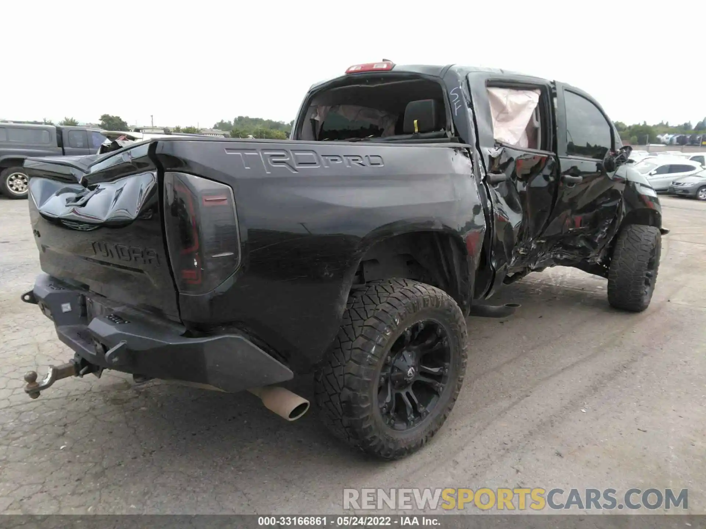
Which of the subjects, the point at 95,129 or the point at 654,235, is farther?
the point at 95,129

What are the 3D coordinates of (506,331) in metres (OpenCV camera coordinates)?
(1.39, 0.60, 4.48)

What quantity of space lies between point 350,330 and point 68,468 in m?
1.57

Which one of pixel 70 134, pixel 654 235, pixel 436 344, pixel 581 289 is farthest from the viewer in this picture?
pixel 70 134

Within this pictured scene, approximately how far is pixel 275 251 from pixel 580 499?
72.2 inches

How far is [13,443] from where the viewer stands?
265cm

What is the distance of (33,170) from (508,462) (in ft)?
10.2

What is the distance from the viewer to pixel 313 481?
2.41 metres

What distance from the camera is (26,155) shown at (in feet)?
43.4

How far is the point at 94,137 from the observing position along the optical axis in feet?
48.1

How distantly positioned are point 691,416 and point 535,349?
3.94ft

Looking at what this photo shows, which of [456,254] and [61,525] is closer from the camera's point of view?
[61,525]

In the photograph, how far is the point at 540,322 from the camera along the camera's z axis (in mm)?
4742

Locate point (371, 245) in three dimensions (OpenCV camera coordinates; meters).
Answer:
(0.09, -0.09, 2.29)

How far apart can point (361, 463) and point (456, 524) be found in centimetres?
57

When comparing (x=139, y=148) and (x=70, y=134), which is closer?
(x=139, y=148)

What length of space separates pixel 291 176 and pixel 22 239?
781 cm

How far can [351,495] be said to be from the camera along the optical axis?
2328mm

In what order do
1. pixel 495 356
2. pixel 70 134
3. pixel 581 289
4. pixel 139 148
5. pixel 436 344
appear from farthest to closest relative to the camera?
pixel 70 134 → pixel 581 289 → pixel 495 356 → pixel 436 344 → pixel 139 148

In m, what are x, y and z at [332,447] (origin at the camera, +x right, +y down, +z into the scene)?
(-0.11, 0.99, 2.69)

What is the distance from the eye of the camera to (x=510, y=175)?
3.26 meters

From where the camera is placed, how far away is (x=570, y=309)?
16.9 feet

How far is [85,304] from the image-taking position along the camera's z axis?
2.44 m
